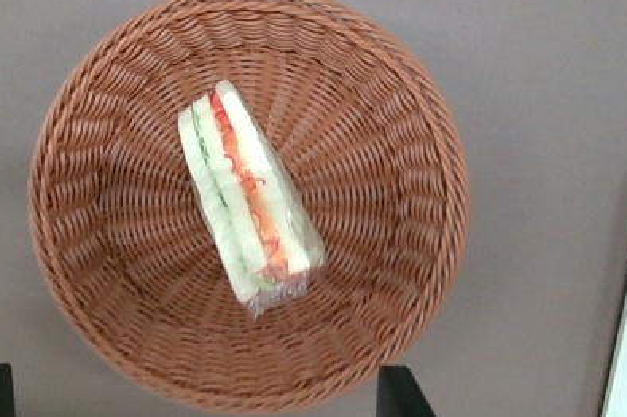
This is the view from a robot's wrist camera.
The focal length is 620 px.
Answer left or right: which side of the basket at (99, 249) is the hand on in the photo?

right

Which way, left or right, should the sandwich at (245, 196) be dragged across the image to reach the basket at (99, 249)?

left

